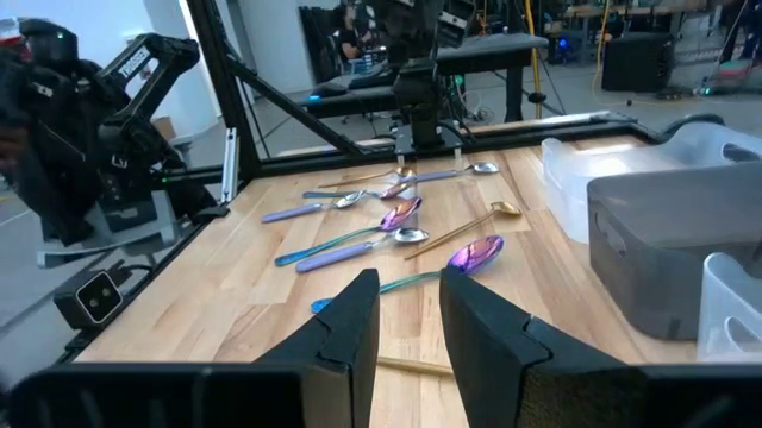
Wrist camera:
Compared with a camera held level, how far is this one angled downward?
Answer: 27 degrees.
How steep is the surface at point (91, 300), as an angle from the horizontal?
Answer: 85 degrees.
